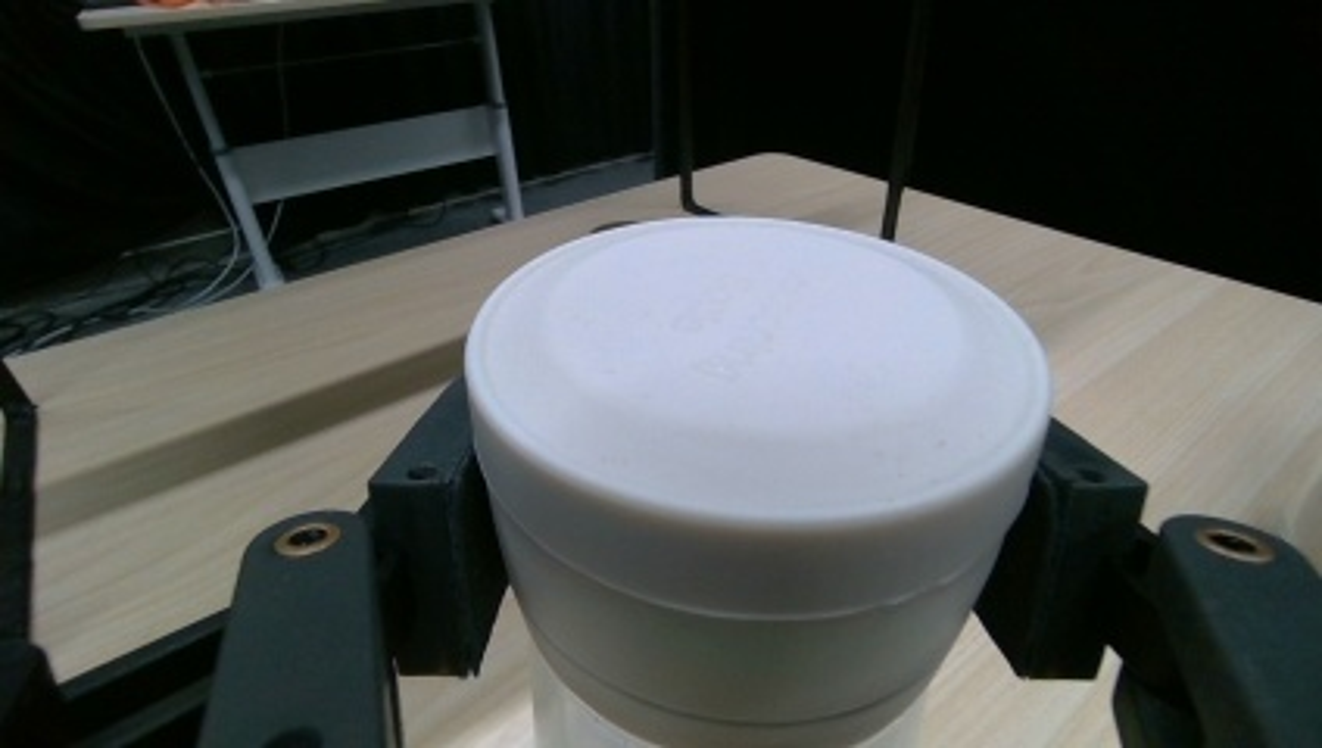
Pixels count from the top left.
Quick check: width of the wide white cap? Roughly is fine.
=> 5 cm
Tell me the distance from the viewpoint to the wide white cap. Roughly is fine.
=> 7 cm
